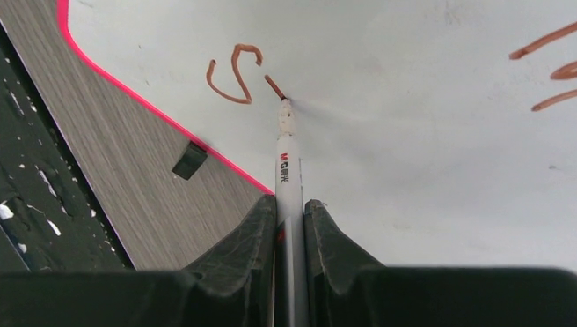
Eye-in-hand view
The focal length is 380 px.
<question>Compute the norm of the vector from the point at (544, 208) to the point at (189, 246). Measure in centimetres. Just the number.</question>
<answer>23.4</answer>
<question>Estimate, in the real 3D scene, the distance from the point at (36, 125) to the point at (459, 91). Measure in centimetres. Just the number.</question>
<answer>26.4</answer>
<question>I want to know how far the point at (507, 105) is from the point at (51, 52). Measure in centimetres. Just the number.</question>
<answer>26.6</answer>
